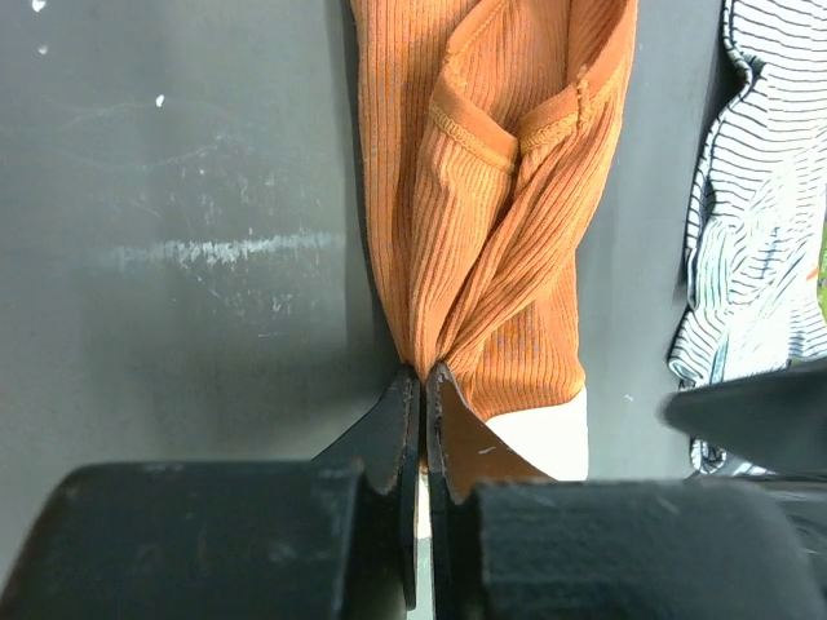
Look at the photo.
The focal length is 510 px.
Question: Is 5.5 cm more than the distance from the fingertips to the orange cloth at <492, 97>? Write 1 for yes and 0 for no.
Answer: 0

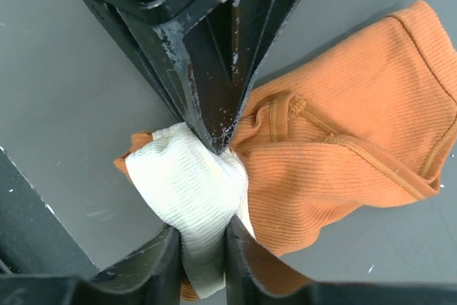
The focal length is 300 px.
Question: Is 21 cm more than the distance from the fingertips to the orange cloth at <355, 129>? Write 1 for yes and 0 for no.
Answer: 1

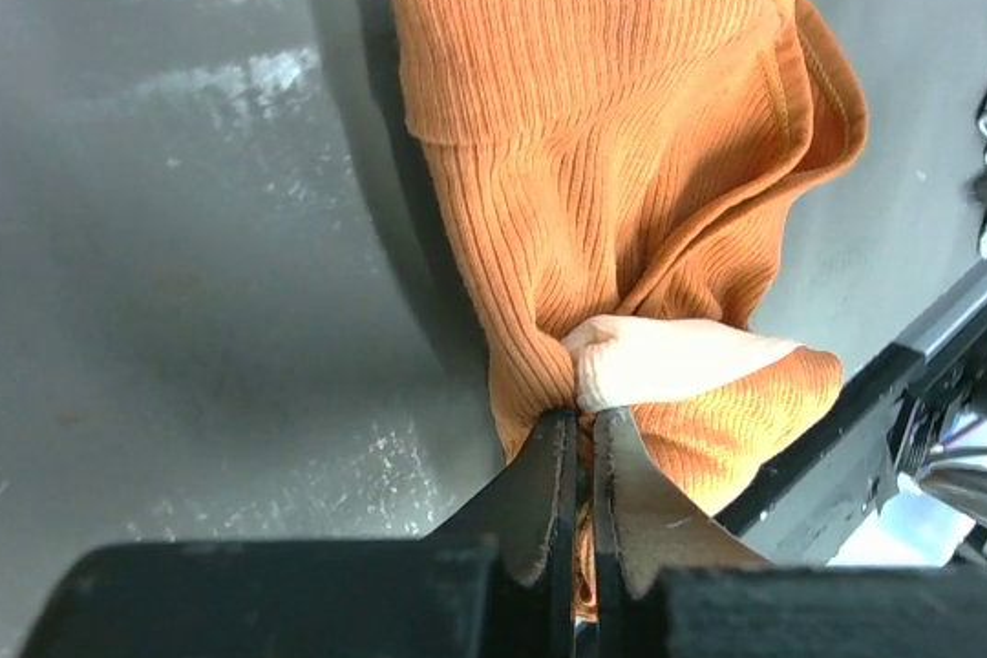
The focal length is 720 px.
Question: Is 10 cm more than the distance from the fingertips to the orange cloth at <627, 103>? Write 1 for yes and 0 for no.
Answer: 1

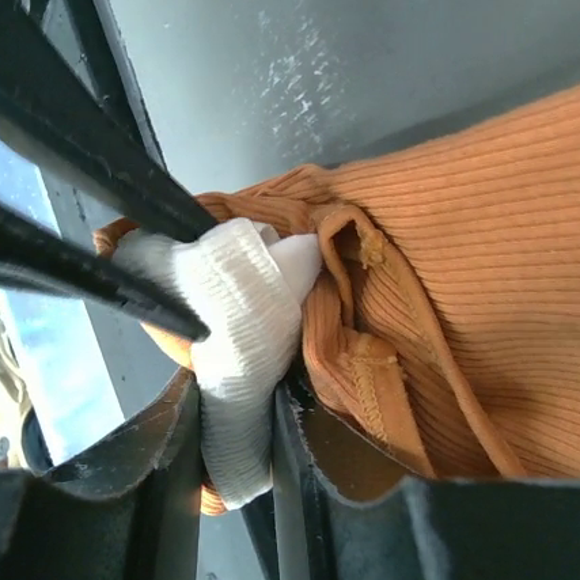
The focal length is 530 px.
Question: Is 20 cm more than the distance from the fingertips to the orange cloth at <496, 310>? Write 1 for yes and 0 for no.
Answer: 1

